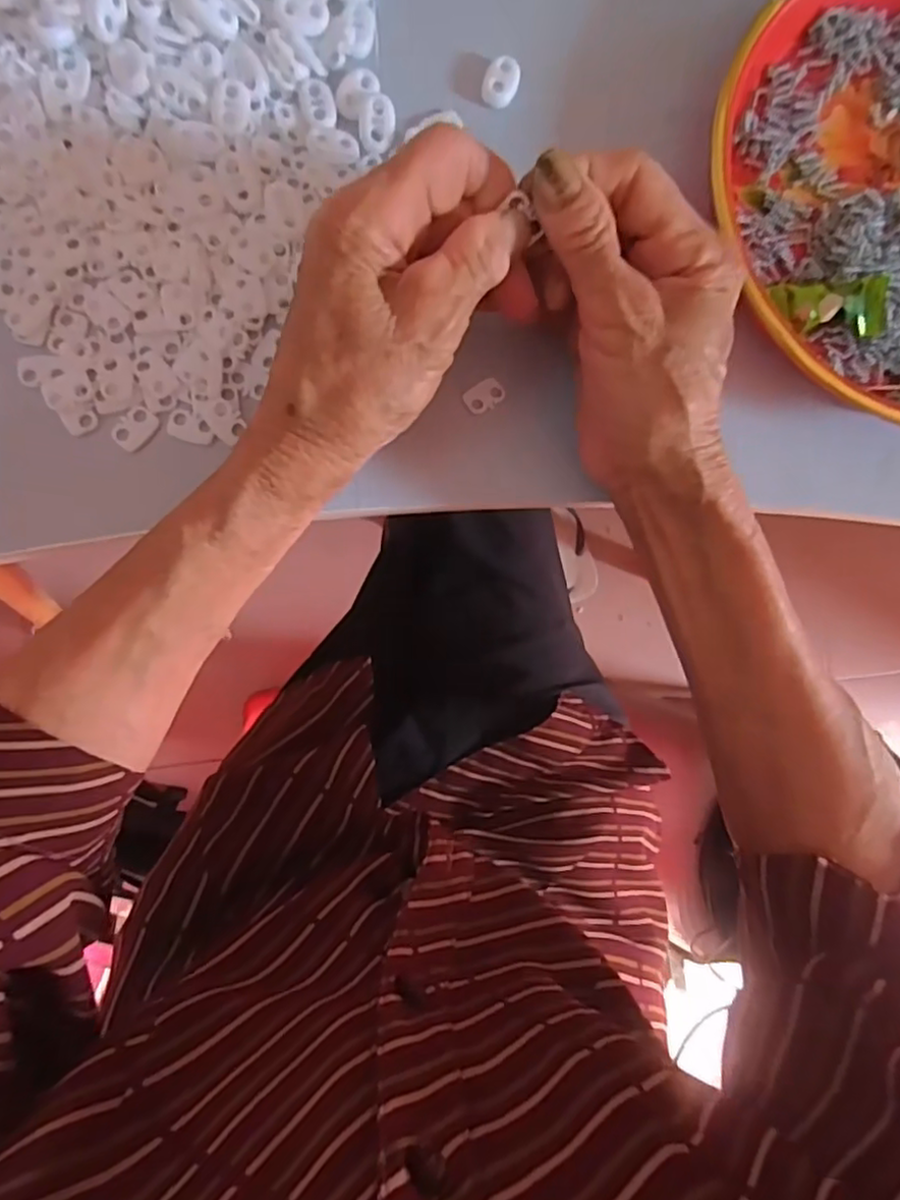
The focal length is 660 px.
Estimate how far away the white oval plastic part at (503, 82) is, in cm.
29.0
